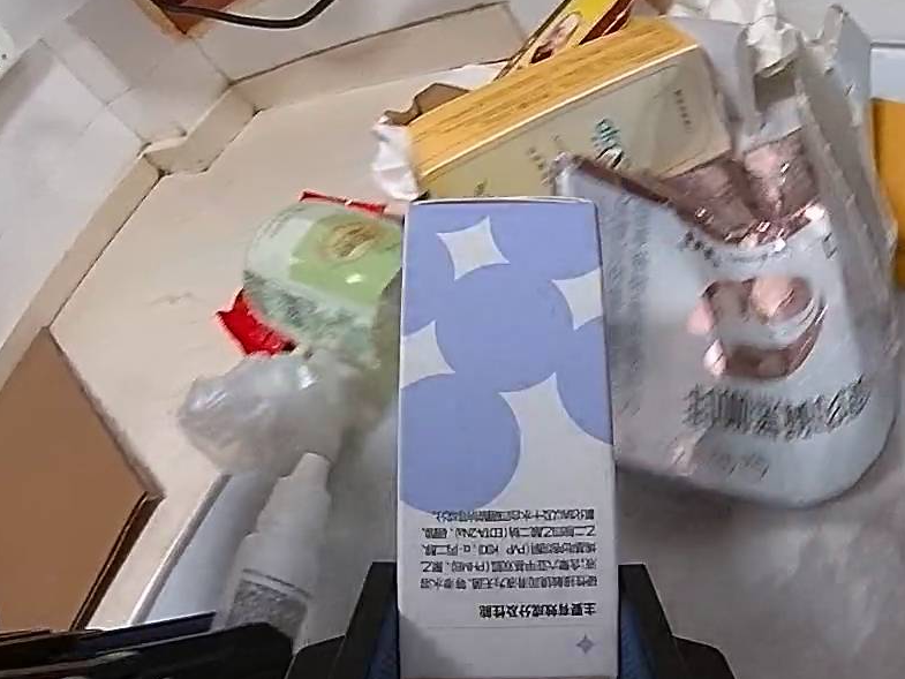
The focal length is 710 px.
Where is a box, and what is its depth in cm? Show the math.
Pixel: (504, 432)
Edge pixels: (399, 441), (610, 439)
Span in the image = sqrt((610 - 399)^2 + (441 - 439)^2) = 211 px
Actual span ≈ 3.5 cm
Distance = focal length * actual span / span in the image = 710 * 3.5 / 211 = 11.8 cm
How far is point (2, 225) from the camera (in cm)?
72.2
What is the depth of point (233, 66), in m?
0.61
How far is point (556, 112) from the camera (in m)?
0.23
